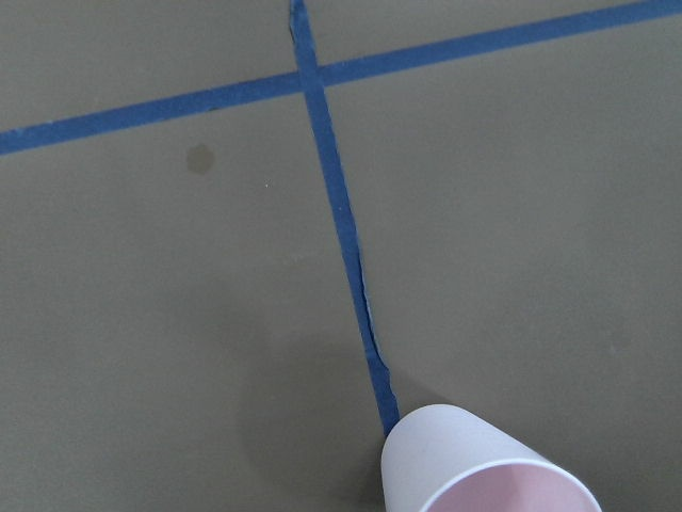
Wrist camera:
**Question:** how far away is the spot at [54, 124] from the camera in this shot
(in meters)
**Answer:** 0.222

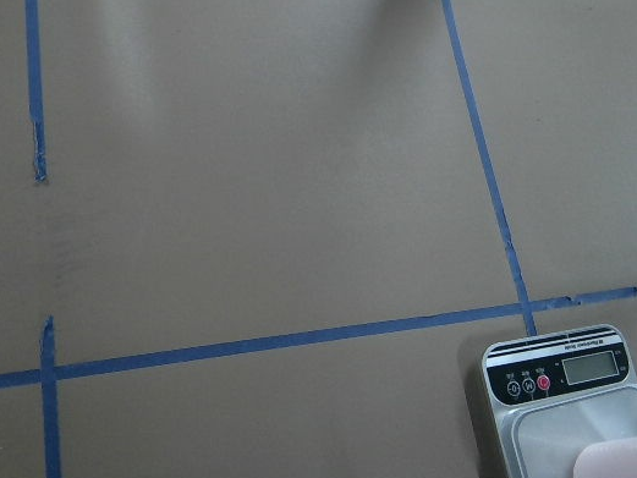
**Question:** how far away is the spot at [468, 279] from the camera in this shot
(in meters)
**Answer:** 0.512

